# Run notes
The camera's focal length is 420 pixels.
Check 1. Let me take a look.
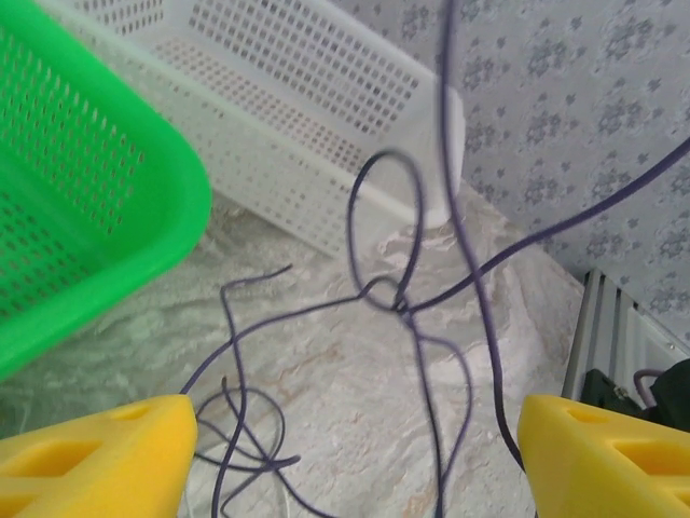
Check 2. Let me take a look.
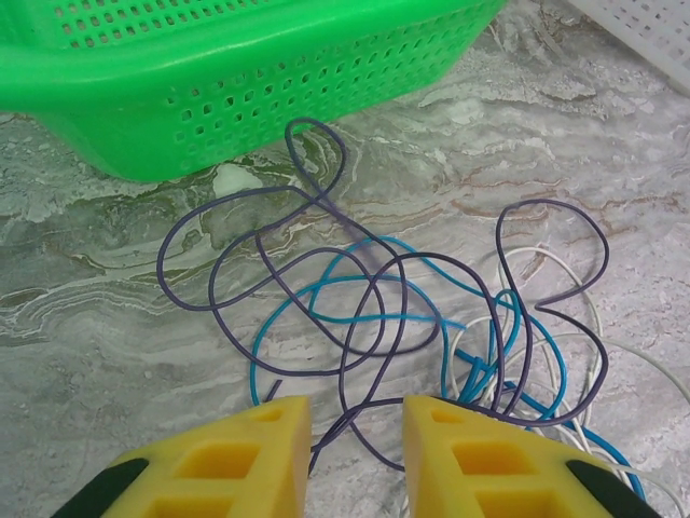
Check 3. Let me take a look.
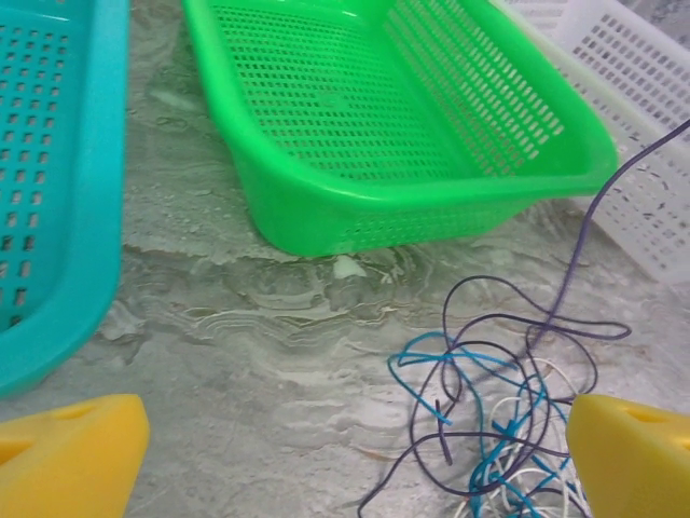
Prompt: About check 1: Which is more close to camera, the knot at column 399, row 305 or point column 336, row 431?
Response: Point column 336, row 431.

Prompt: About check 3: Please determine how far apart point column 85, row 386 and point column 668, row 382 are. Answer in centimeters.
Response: 37.8 centimetres.

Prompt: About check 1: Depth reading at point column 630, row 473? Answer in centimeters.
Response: 6.0 centimetres.

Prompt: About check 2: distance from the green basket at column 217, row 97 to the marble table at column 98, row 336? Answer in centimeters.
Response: 9.9 centimetres.

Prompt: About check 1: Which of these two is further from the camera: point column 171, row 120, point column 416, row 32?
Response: Point column 416, row 32.

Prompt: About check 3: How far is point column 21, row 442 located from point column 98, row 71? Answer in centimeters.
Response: 13.0 centimetres.

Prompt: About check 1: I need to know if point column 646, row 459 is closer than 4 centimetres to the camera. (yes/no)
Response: No.

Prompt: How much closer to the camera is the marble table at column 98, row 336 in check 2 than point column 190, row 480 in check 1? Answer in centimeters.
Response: 6.3 centimetres.

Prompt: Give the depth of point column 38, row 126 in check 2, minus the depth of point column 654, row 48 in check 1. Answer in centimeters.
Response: -28.7 centimetres.

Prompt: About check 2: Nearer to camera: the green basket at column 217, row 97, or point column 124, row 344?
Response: The green basket at column 217, row 97.

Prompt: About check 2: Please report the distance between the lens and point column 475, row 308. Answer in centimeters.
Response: 19.0 centimetres.

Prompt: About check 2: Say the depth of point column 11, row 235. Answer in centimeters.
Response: 16.6 centimetres.

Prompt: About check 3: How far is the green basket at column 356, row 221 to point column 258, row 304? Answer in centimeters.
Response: 7.3 centimetres.

